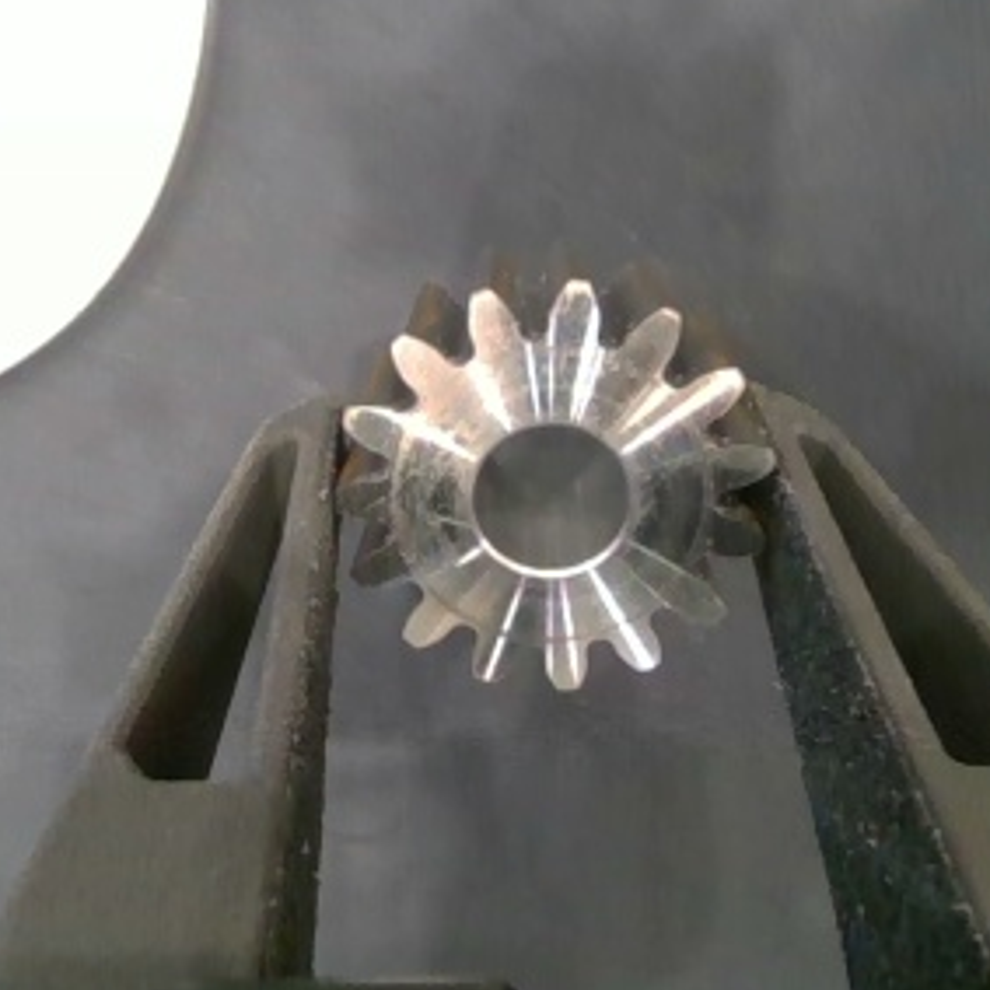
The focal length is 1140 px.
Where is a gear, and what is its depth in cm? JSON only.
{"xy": [554, 481], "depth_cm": 10.7}
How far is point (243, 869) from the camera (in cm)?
6.9
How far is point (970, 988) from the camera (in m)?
0.066
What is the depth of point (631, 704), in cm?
18.6
